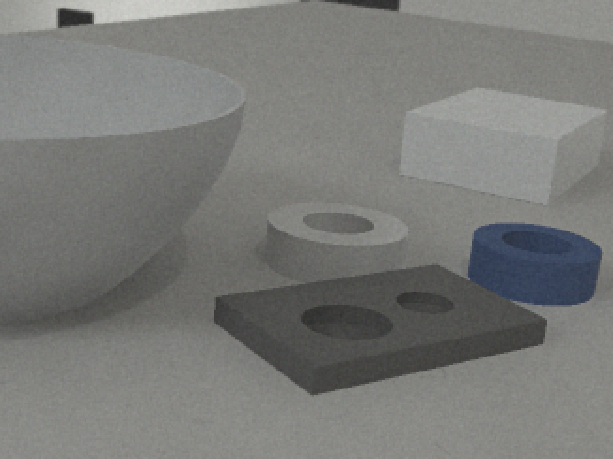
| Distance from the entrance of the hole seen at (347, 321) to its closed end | 0.007 m |
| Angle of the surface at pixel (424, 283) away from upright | 89 degrees |
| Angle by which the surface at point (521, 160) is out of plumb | 0 degrees |
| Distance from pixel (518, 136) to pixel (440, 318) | 0.235 m |
